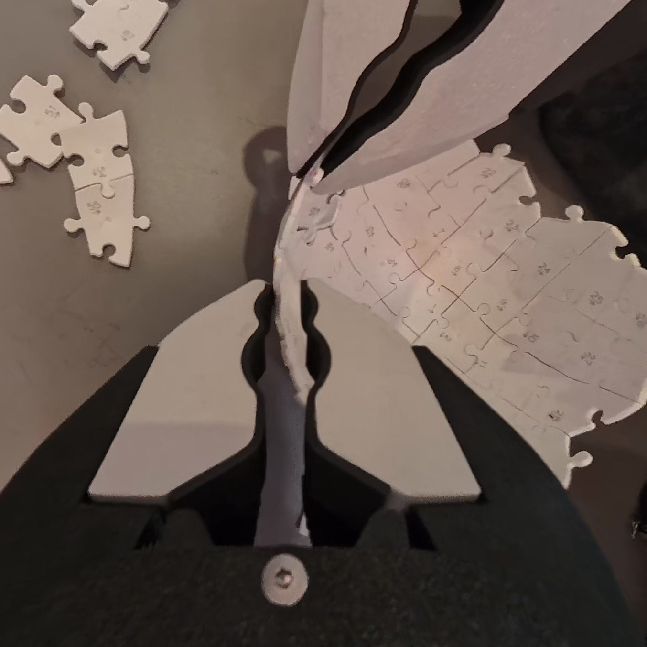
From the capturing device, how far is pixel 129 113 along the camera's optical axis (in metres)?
0.165

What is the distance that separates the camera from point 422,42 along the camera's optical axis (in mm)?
218

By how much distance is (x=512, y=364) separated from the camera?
0.606 ft

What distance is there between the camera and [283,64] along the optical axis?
0.623 feet

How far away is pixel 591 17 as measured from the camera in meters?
0.090

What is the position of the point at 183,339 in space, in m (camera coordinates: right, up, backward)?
(-0.036, -0.004, -0.094)

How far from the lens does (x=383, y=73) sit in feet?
0.690

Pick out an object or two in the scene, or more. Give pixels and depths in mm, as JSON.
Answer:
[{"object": "half-built white puzzle ball shell", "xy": [502, 290], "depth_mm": 192}]

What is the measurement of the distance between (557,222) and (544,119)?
11.2 cm

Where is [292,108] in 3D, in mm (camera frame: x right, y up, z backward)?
(-10, 61, -106)

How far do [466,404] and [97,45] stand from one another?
0.207m

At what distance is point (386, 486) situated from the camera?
0.066m

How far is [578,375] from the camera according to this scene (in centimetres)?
16.8
